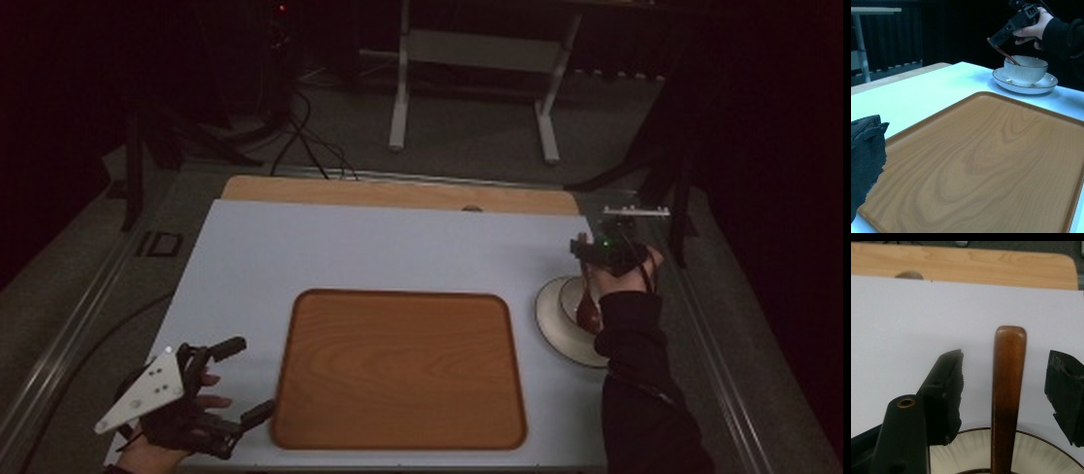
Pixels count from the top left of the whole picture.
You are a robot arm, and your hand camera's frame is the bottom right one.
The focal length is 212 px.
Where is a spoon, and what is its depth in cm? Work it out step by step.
Pixel: (1008, 387)
Endpoints: (992, 399), (1019, 400)
Span in pixels = sqrt((1019 - 992)**2 + (400 - 399)**2) = 27 px
Real span ~ 1.1 cm
Distance from the camera = focal length * real span / span in pixels = 212 * 1.1 / 27 = 8.6 cm
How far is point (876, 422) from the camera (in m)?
0.203
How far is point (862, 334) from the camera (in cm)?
25.3
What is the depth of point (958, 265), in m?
0.335
